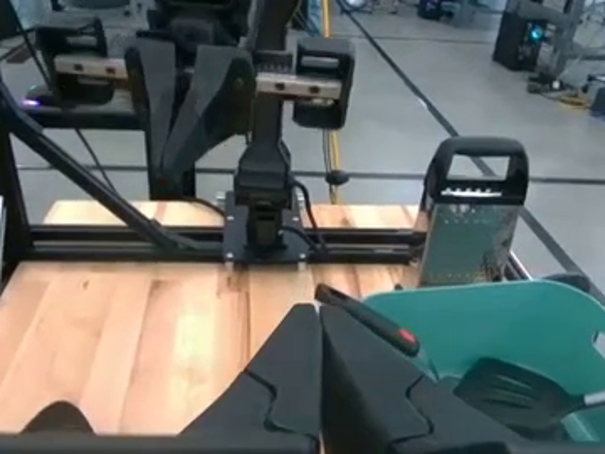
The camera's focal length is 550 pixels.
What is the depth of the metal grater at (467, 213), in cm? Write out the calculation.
Actual size ≈ 11.9 cm
Edges: (421, 204), (515, 223)
Size in the image = √((515 - 421)² + (223 - 204)²) = 96 px
Depth = focal length × actual size / size in the image = 550 × 11.9 / 96 = 68.2 cm
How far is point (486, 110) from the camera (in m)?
4.284
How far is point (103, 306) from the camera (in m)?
0.724
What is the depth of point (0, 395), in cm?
59.1
